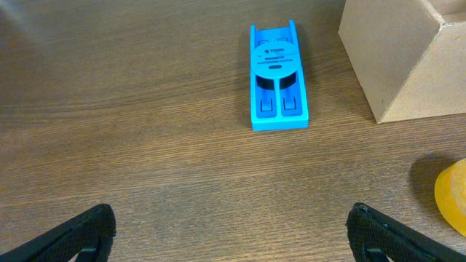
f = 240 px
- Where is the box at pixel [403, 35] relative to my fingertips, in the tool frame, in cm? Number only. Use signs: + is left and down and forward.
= (-12.0, -6.1, 10.7)
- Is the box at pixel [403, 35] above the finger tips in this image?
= yes
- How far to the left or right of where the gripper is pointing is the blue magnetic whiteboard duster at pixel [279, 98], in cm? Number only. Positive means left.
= -4.4
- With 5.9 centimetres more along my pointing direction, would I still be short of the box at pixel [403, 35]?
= yes
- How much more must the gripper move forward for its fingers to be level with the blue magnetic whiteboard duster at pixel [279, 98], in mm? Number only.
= 144
